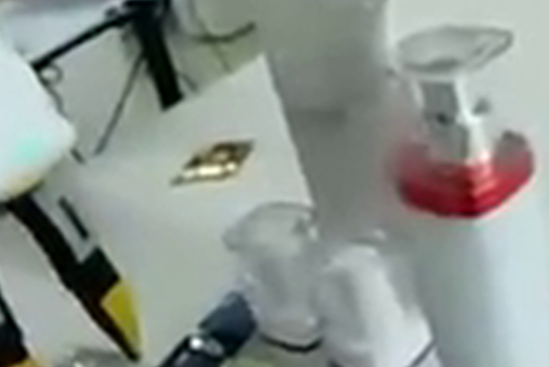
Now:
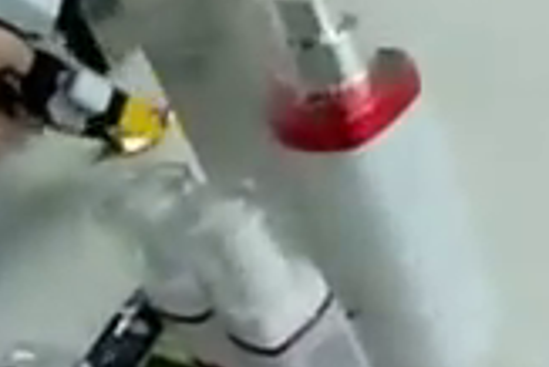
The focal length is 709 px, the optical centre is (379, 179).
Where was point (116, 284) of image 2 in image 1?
[197, 305]
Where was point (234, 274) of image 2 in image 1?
[355, 313]
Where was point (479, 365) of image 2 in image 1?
out of view
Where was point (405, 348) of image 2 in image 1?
out of view
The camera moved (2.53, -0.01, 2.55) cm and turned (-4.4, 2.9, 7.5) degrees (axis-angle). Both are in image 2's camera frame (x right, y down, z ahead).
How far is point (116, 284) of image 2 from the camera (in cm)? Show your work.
Same point in image 1: (197, 305)
Lens distortion: too large to triangulate
Depth ≈ 39.1 cm
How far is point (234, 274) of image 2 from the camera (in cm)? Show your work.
Same point in image 1: (355, 313)
Lens distortion: small
With the camera's turn undone = (355, 313) rotated by (4.4, -2.9, -7.5) degrees = (334, 262)
Shift in x = 334 − 234 = 100 px
Pixels from centre = 334 − 379 = -45 px
Depth = (focal length × move right − pixels from centre × move ahead) / shift = (709 × 2.53 − (-45) × 2.55) / 100 = (1793.77 − (-114.75)) / 100 = 1908.52 / 100 = 19.1 cm
